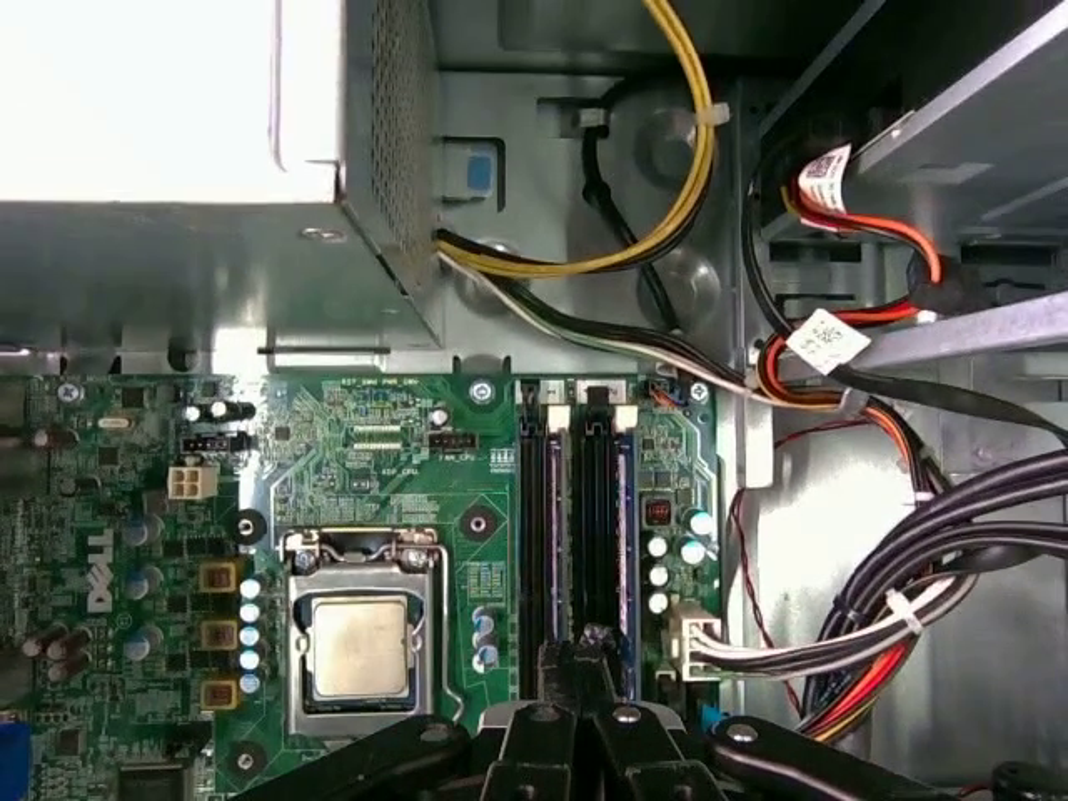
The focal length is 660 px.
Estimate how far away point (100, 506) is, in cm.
21.0
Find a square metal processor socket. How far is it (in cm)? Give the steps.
Pixel: (361, 654)
Edge pixels: (357, 598), (361, 698)
Span in the image = √((361 - 357)² + (698 - 598)²) = 100 px
Actual span ≈ 3.2 cm
Depth = focal length × actual span / span in the image = 660 × 3.2 / 100 = 21.1 cm
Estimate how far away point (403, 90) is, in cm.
13.2
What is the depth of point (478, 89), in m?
0.23
